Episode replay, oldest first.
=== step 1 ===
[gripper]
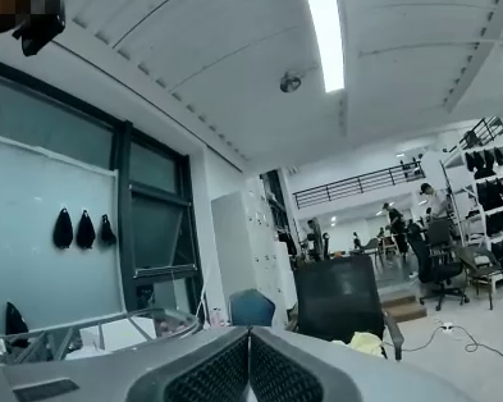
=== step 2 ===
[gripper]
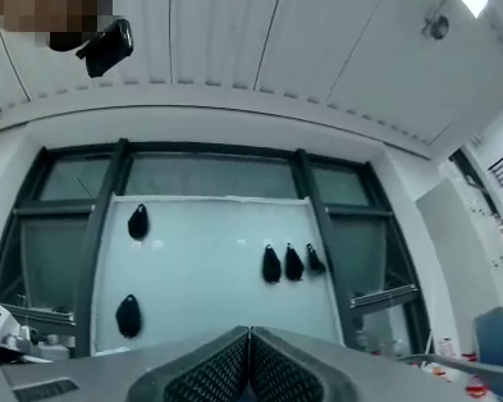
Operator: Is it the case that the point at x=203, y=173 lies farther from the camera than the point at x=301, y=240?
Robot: Yes.
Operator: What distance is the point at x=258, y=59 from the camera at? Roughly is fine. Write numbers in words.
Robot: Five feet.
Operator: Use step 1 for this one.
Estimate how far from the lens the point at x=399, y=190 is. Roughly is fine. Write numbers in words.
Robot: Thirteen feet.
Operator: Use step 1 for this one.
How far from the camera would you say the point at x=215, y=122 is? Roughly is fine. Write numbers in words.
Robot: Eight feet.
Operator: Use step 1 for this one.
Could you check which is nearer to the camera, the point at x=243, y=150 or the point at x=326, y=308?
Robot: The point at x=326, y=308.
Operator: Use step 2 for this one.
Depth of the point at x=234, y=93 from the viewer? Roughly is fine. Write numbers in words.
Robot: Six feet.
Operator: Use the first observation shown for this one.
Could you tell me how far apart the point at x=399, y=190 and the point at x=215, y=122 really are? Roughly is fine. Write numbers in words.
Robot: Fourteen feet.
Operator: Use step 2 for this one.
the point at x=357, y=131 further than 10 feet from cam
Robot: No.
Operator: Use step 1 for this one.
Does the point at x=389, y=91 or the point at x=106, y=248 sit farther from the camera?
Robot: The point at x=389, y=91.
